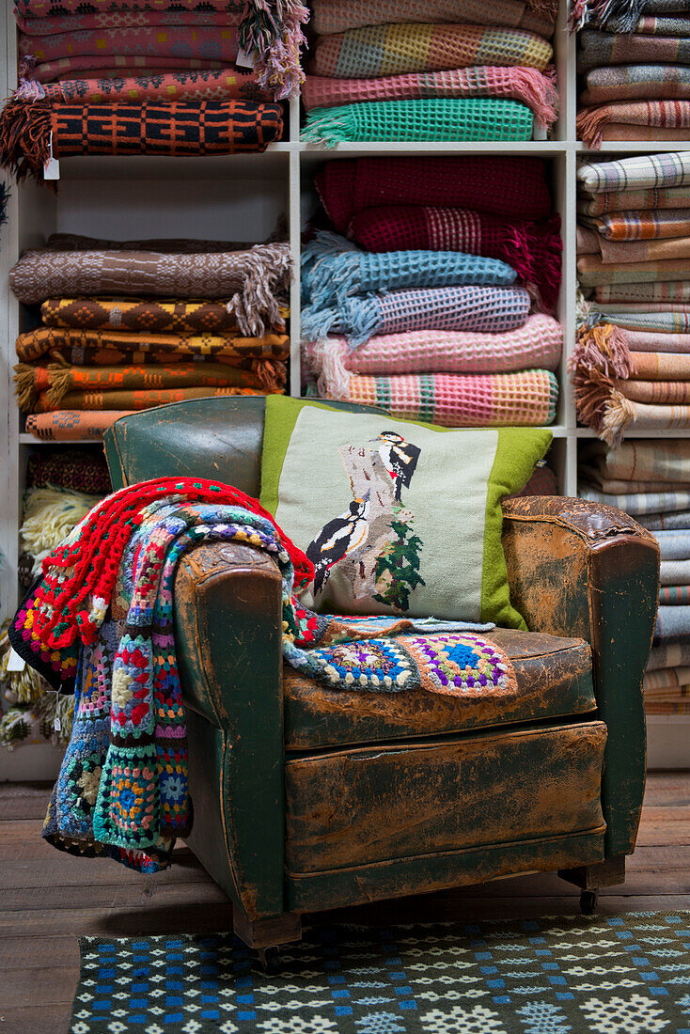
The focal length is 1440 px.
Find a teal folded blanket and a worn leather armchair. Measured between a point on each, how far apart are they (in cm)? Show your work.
Teal folded blanket: pixel (420, 120), depth ≈ 308.2 cm
Worn leather armchair: pixel (403, 750), depth ≈ 227.0 cm
Difference across the image ≈ 121.9 cm
Depth difference = 308.2 − 227.0 = 81.2 cm
Distance = √(difference across the image² + depth difference²) = √(121.9² + 81.2²) = 146.5 cm
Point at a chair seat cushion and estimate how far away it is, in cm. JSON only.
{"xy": [432, 712], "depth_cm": 227.8}
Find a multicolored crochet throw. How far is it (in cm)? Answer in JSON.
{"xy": [139, 664], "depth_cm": 222.0}
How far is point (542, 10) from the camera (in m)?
3.089
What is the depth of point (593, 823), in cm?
241.5
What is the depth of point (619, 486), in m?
3.161
